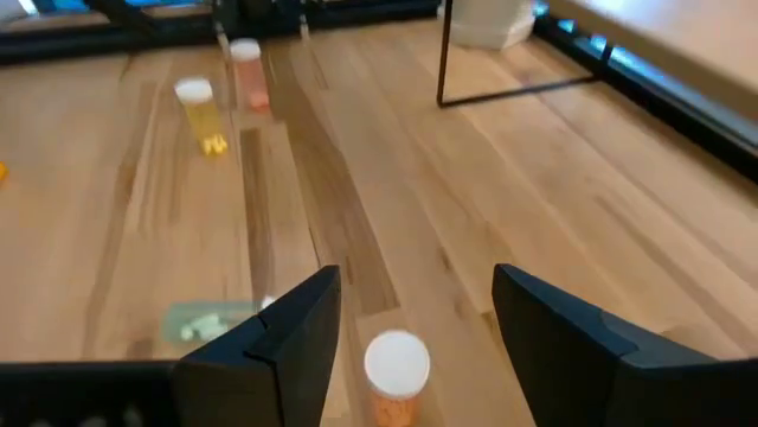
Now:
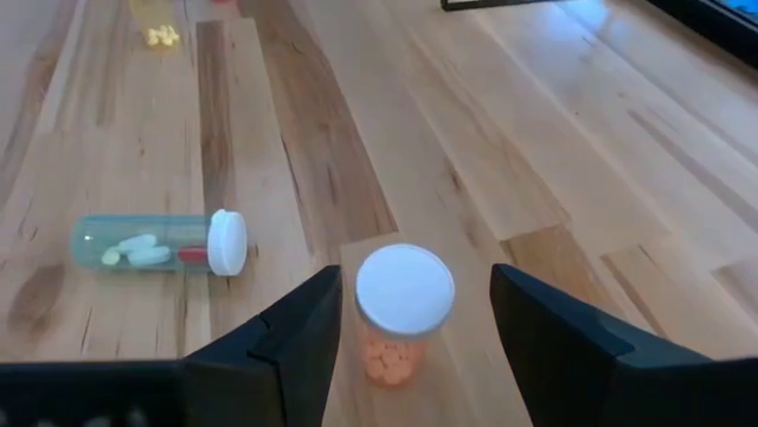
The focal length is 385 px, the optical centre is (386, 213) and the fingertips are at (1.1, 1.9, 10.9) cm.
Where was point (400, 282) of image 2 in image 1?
[395, 359]
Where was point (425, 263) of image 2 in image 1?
[414, 348]
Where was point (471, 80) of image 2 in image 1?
[462, 172]
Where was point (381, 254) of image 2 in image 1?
[383, 340]
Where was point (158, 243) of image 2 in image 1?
[220, 321]
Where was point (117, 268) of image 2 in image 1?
[191, 342]
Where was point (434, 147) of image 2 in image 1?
[429, 234]
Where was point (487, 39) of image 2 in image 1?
[476, 134]
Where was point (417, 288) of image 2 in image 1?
[406, 364]
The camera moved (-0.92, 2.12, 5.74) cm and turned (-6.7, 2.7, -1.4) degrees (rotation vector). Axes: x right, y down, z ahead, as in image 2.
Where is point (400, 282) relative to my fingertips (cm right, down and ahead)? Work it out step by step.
Same point in image 1: (395, 359)
Lens distortion: small
With the camera's turn undone = (395, 359) rotated by (6.7, -2.7, 1.4) degrees = (374, 309)
Shift in y = 309 - 282 = 27 px
Pixels from centre = 309 - 213 = 96 px
Depth = (focal length * move down - pixels from centre * move ahead) / shift = (385 * 2.12 - 96 * 5.74) / 27 = (816.2 - 551.04) / 27 = 265.16 / 27 = 9.8 cm
Right of the camera = (x - centre x) * depth / focal length = (400 - 386) * 9.8 / 385 = 0.4 cm
Down from the camera = (y - centre y) * depth / focal length = (282 - 213) * 9.8 / 385 = 1.8 cm
Offset = (right, down, depth) - fingertips = (0.4, 1.8, 9.8) - (1.1, 1.9, 10.9) = (-0.7, -0.1, -1.1) cm
Between the fingers? yes
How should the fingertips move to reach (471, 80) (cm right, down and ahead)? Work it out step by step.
Same point in image 1: (462, 172)
Lens distortion: small
With the camera's turn undone = (462, 172) rotated by (6.7, -2.7, 1.4) degrees = (446, 128)
Shift in y = 128 - 80 = 48 px
Pixels from centre = 128 - 213 = -85 px
Depth = (focal length * move down - pixels from centre * move ahead) / shift = (385 * 2.12 - (-85) * 5.74) / 48 = (816.2 - (-487.9)) / 48 = 1304.1 / 48 = 27.2 cm
Right of the camera = (x - centre x) * depth / focal length = (471 - 386) * 27.2 / 385 = 6.0 cm
Down from the camera = (y - centre y) * depth / focal length = (80 - 213) * 27.2 / 385 = -9.4 cm
Offset = (right, down, depth) - fingertips = (6.0, -9.4, 27.2) - (1.1, 1.9, 10.9) = (4.9, -11.3, 16.3) cm
Between the fingers? no
